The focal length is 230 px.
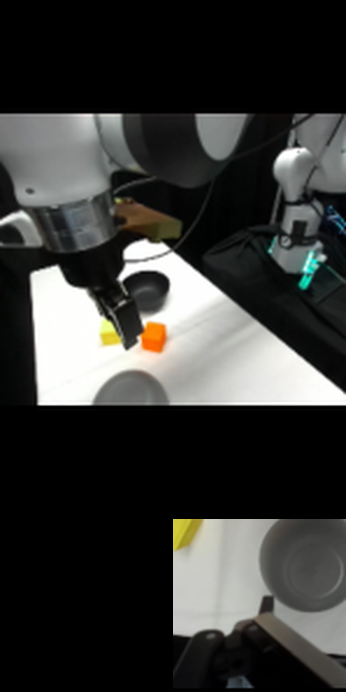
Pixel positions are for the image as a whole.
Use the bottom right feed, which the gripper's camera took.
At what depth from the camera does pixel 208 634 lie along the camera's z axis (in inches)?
4.32

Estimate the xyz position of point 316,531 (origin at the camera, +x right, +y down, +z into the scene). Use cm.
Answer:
(8.2, -10.7, 31.6)

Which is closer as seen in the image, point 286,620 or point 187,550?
point 187,550

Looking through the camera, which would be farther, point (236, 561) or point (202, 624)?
point (202, 624)

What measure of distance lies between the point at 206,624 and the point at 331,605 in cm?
22.8

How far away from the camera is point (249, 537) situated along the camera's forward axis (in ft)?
1.215

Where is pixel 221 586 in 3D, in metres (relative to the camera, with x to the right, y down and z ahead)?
(-0.065, -0.034, 0.410)

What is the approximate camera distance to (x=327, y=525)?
0.319 meters

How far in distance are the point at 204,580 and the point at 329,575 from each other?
21.3 cm

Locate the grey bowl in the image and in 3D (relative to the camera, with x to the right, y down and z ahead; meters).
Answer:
(310, 559), at (0.075, -0.066, 0.324)

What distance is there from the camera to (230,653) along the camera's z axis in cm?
10.6

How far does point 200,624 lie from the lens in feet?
1.455

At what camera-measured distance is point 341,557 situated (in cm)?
32.3

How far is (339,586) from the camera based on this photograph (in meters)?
0.337

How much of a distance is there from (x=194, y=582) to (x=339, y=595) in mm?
244

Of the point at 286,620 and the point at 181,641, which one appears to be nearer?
the point at 286,620

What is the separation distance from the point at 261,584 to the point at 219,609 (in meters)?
0.089

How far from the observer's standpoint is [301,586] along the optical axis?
1.098ft
